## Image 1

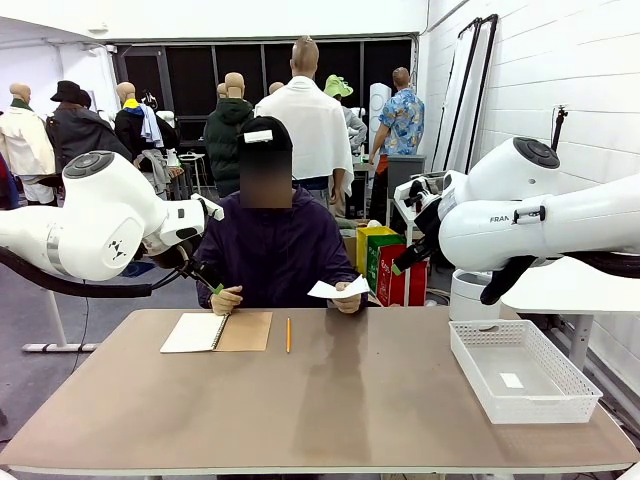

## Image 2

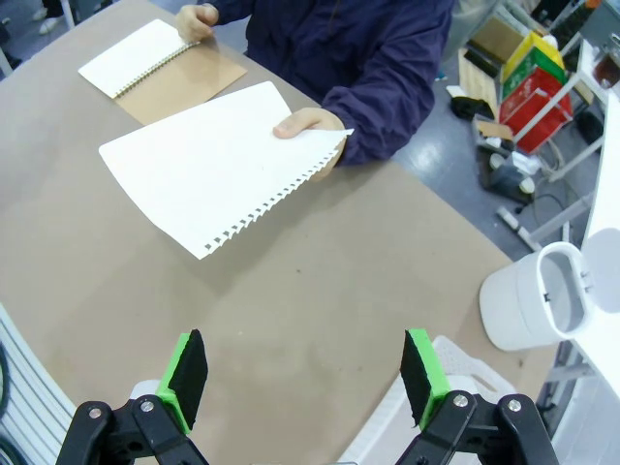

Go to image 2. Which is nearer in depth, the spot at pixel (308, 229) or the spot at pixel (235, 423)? The spot at pixel (235, 423).
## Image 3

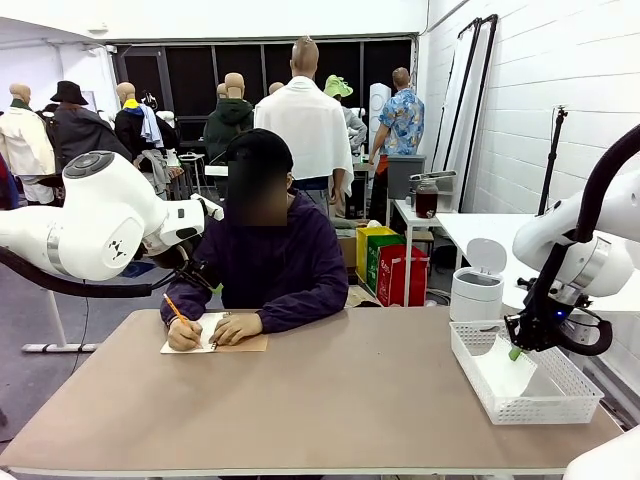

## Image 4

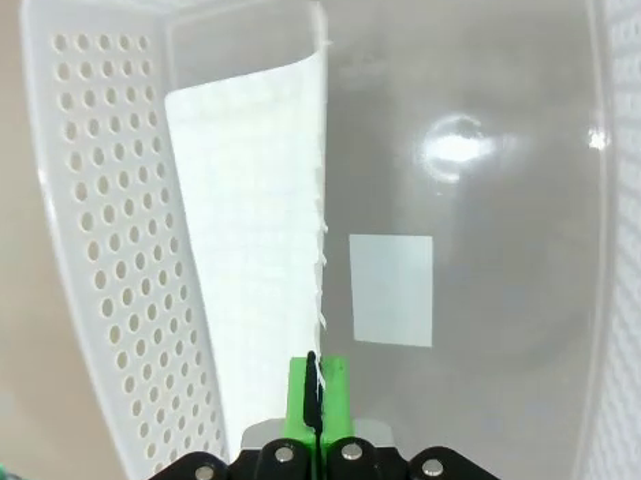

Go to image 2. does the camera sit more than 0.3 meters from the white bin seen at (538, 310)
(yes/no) Yes.
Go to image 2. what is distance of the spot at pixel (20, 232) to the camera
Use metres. 0.41 meters.
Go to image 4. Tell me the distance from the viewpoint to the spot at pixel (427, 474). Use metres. 0.09 meters.
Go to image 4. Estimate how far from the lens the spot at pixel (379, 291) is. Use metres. 0.21 meters.
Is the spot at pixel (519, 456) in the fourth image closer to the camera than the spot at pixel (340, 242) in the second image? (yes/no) Yes.
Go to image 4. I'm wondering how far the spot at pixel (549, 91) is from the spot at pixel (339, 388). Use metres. 0.13 meters.
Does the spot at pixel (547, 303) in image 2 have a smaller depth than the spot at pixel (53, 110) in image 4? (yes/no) No.
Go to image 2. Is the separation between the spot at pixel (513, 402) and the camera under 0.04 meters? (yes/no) No.
